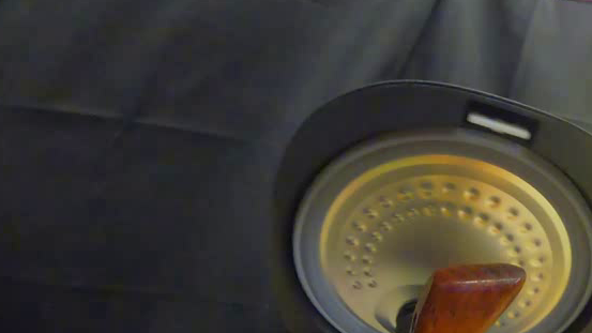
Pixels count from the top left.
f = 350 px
**How far back from the lens is pixel [537, 101] (centimeters)? Just the number.**
60.7

**Estimate depth: pixel [499, 302]. [centimeters] Just the number.**
8.0

**in the picture how much farther away pixel [480, 70] is than pixel [480, 250]
[centimeters] Just the number.**
58.8

**Which is closer to where the photo was taken from, pixel [312, 195] or pixel [148, 272]?**
pixel [312, 195]

